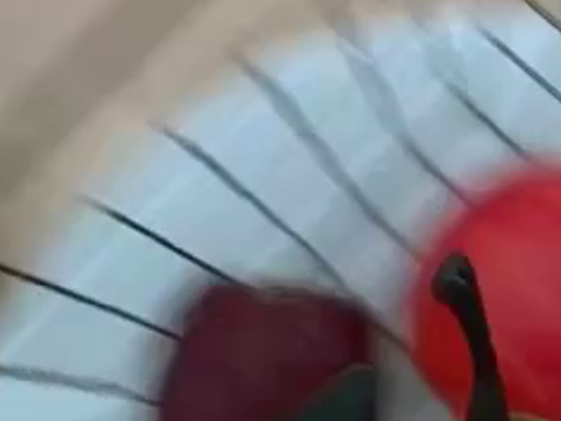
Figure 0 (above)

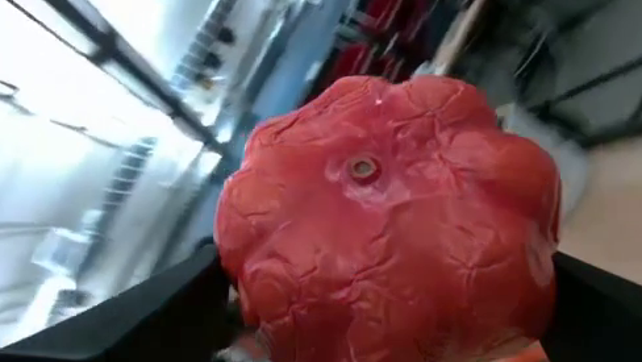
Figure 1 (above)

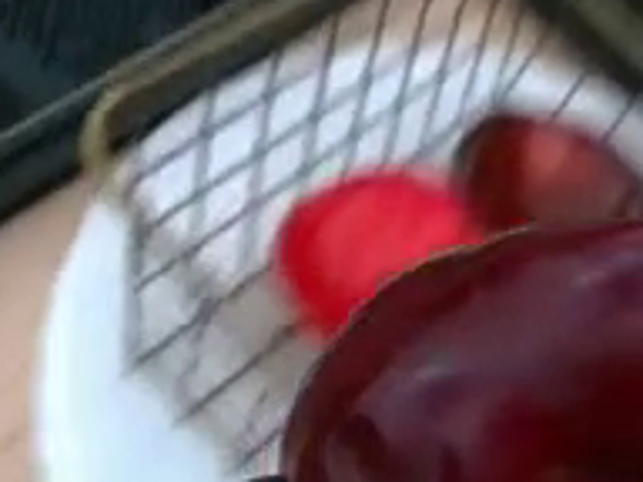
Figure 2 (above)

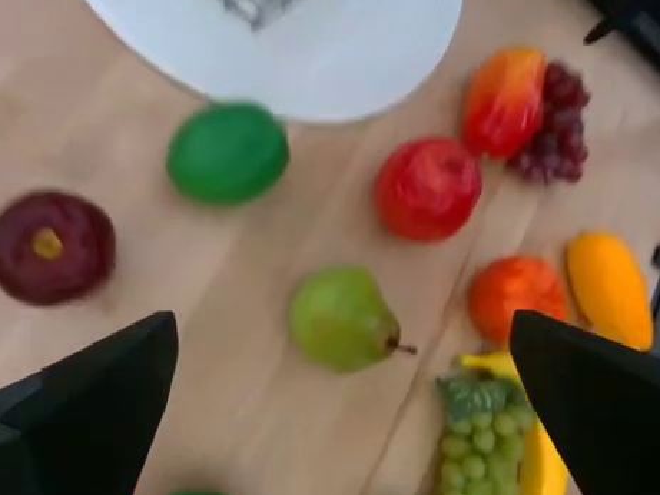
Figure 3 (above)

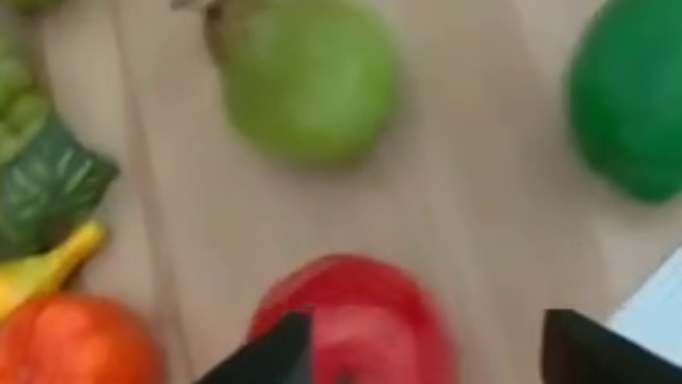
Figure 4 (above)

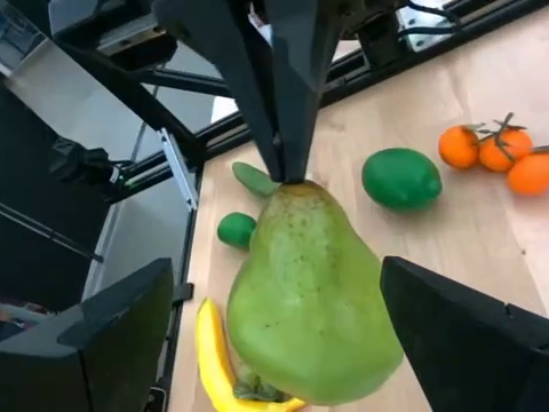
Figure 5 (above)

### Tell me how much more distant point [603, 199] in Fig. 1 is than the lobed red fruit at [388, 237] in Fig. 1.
44.6 centimeters

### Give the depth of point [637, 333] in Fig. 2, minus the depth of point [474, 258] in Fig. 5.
-28.1 centimeters

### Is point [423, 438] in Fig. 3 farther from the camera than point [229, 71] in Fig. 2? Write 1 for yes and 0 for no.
0

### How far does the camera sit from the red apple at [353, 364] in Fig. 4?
24.3 centimeters

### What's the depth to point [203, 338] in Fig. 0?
21.7 centimeters

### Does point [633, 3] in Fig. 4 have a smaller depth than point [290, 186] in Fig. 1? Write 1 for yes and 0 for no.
0

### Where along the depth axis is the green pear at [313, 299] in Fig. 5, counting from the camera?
13.1 centimeters

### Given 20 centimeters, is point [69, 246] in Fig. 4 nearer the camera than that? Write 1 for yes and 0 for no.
0

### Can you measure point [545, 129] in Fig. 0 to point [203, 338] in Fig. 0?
13.6 centimeters

